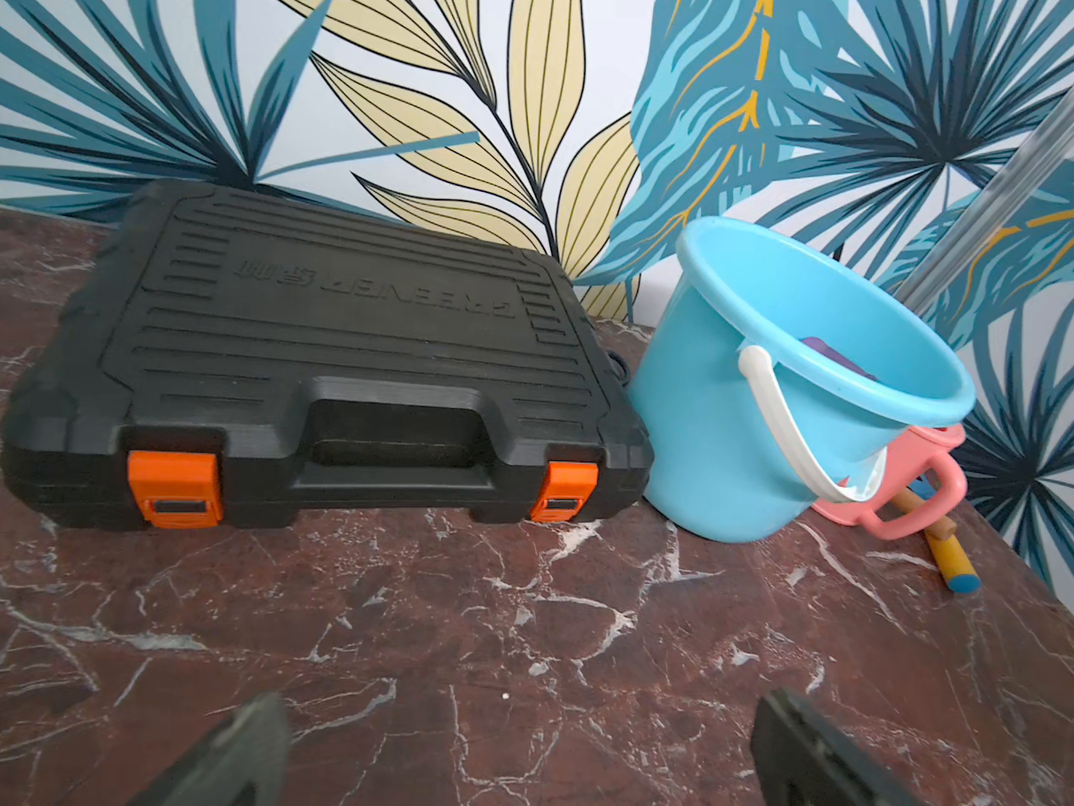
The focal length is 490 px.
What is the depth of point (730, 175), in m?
0.57
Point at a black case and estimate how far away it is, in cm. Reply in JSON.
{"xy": [382, 365], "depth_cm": 31.6}
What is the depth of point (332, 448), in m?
0.31
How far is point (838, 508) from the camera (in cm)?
47.8
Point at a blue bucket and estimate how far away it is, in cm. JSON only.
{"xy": [771, 428], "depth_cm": 28.9}
